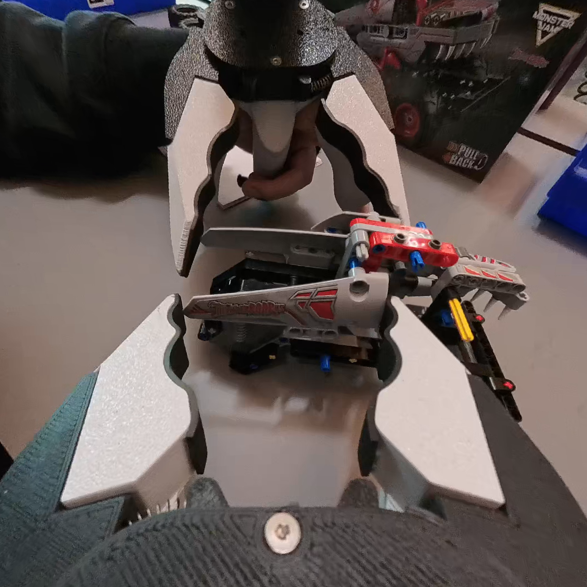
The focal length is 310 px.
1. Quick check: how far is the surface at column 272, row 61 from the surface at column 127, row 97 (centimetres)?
14.0 cm
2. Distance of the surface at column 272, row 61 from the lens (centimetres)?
17.2 cm
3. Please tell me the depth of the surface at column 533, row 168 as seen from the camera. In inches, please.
14.7 in
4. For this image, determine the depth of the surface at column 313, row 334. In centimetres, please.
14.3 cm
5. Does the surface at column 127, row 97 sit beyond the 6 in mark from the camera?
Yes
